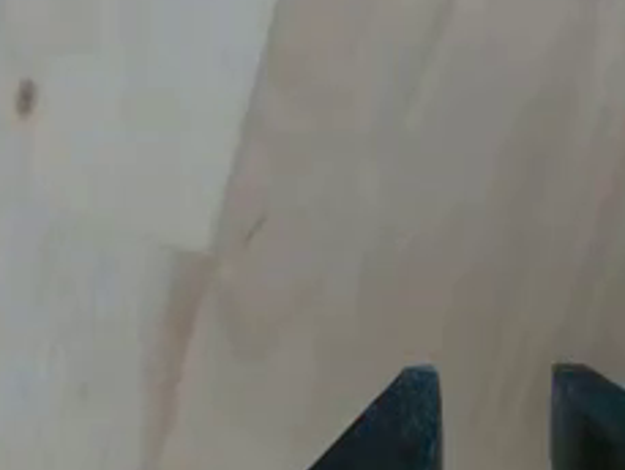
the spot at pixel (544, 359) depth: 12.8 cm
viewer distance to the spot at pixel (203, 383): 14.3 cm
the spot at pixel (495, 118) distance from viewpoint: 12.8 cm
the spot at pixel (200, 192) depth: 14.1 cm
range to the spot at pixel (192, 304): 14.3 cm
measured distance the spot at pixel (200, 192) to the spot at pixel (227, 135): 1.0 cm
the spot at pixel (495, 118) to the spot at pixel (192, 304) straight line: 5.6 cm
